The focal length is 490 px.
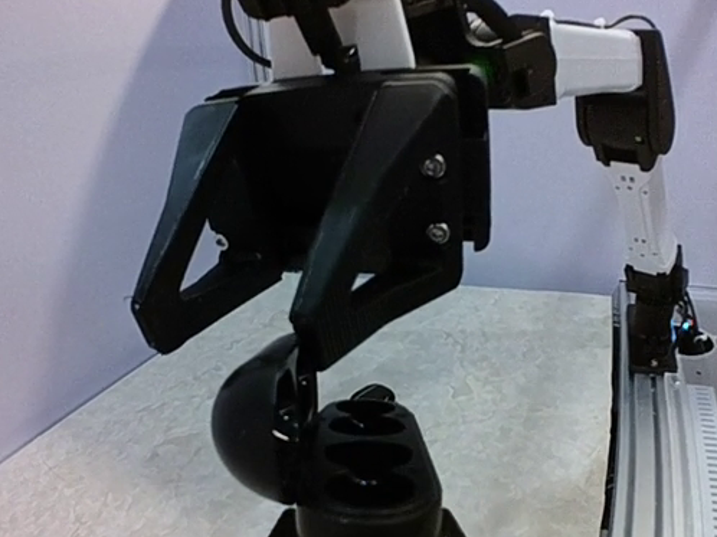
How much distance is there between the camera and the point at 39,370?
60.7 centimetres

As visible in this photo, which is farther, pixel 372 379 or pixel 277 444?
pixel 372 379

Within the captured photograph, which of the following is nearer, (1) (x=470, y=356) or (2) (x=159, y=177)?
(1) (x=470, y=356)

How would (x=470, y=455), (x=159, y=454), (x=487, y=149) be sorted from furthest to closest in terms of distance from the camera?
(x=159, y=454), (x=470, y=455), (x=487, y=149)

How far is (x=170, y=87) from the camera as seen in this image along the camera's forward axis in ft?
2.645

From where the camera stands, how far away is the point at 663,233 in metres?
0.515

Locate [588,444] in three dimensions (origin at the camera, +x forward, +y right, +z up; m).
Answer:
(0.471, 0.250, -0.191)

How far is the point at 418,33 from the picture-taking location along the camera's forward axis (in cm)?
22.5

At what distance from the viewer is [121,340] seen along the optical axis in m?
0.748

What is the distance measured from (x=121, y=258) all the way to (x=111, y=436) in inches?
11.87

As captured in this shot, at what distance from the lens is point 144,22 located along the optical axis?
729 mm

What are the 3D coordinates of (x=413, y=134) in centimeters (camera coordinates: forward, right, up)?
(11.6, 1.3, 3.2)

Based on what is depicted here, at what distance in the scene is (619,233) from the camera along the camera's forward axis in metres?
0.804

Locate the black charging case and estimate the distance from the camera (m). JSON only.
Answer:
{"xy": [362, 480], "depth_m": 0.075}

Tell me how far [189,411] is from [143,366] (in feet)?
0.611

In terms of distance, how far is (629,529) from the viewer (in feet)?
1.154

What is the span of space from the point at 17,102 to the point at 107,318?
0.366 metres

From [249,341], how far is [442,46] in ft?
2.141
